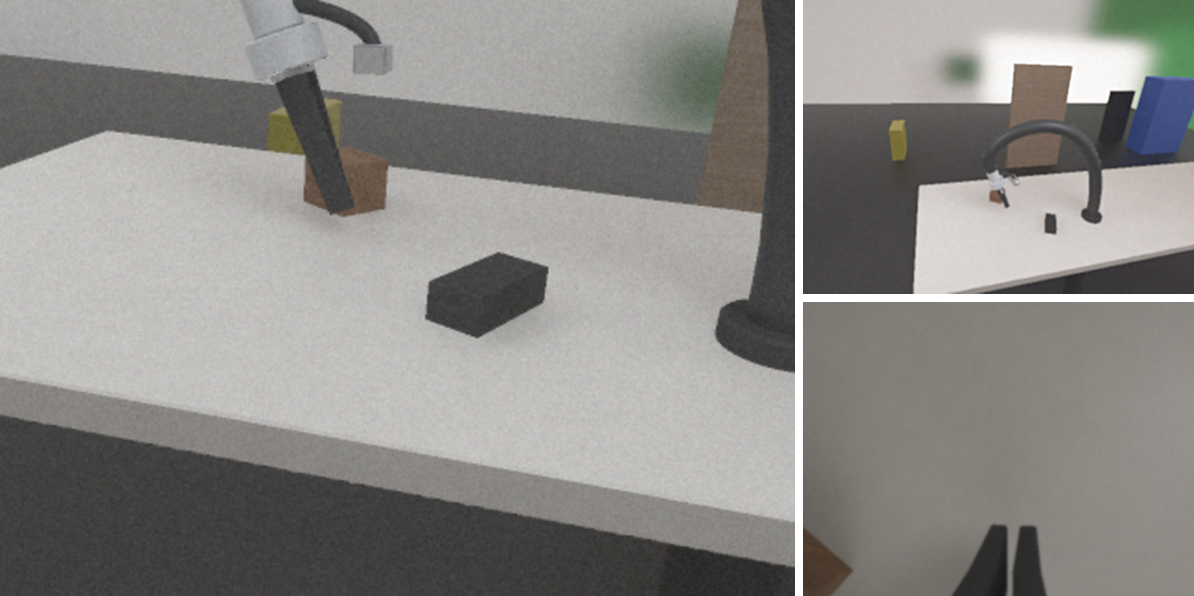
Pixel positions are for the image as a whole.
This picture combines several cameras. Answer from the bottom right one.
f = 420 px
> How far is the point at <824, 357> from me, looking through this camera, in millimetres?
150
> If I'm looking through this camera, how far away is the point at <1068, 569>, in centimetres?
13.9
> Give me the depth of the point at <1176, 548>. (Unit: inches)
5.4
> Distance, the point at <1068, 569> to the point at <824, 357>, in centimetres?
10.9
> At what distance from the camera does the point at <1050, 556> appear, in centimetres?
14.0
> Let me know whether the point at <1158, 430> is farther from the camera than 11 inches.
no
